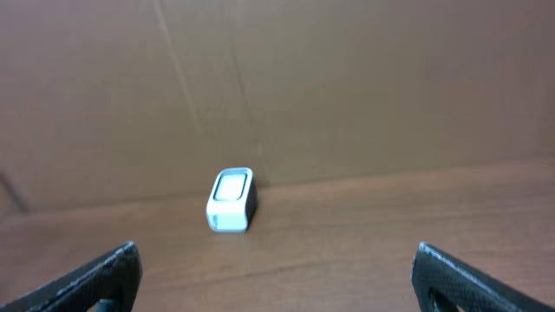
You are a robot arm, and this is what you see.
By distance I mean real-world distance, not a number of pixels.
distance the spot at pixel (232, 266) to the spot at pixel (152, 105) = 44 cm
depth at the spot at pixel (76, 30) = 64 cm
farther item, the spot at pixel (232, 266) vs the spot at pixel (118, 103) = the spot at pixel (118, 103)
depth of the spot at pixel (164, 149) = 75 cm
